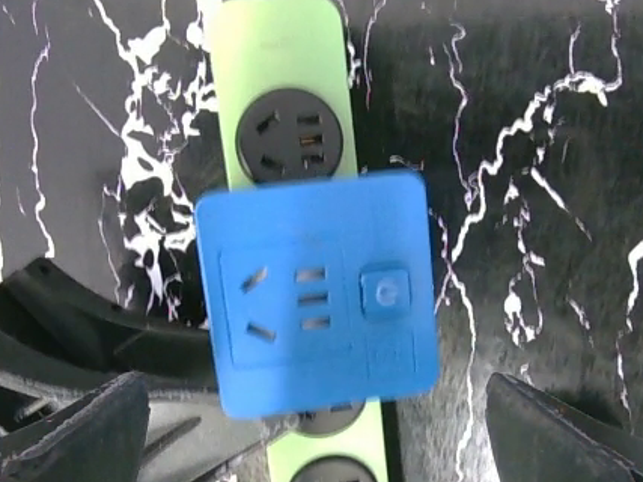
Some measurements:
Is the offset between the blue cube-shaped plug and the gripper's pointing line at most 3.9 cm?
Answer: yes
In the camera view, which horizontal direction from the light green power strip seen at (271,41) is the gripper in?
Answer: right
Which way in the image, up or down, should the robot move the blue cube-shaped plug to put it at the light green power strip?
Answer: up
